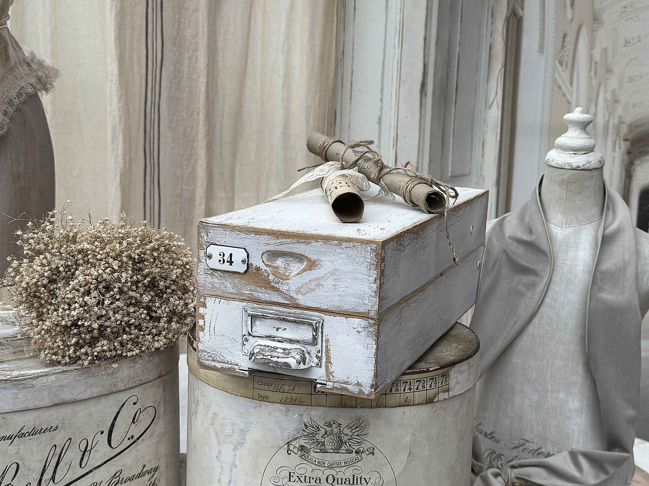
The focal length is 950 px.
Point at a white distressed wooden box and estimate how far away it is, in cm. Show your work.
Position in the image: (333, 287)
Edge pixels: (199, 308), (478, 267)
Span in pixels = sqrt((478 - 199)^2 + (308 - 267)^2) = 282 px
Real span ≈ 31.4 cm
Depth = focal length * real span / span in pixels = 950 * 31.4 / 282 = 105.8 cm
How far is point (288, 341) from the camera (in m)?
1.064
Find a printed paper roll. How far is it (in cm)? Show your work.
Position in the image: (390, 179)
Edge pixels: (309, 138), (442, 207)
Span in pixels = sqrt((442 - 309)^2 + (207 - 138)^2) = 150 px
Real span ≈ 18.8 cm
Depth = focal length * real span / span in pixels = 950 * 18.8 / 150 = 119.1 cm
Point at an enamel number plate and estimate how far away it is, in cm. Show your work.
Position in the image: (226, 258)
Edge pixels: (205, 254), (247, 262)
Span in pixels = sqrt((247 - 205)^2 + (262 - 254)^2) = 43 px
Real span ≈ 4.8 cm
Depth = focal length * real span / span in pixels = 950 * 4.8 / 43 = 106.0 cm
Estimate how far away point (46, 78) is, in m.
1.455
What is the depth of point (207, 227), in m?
1.070
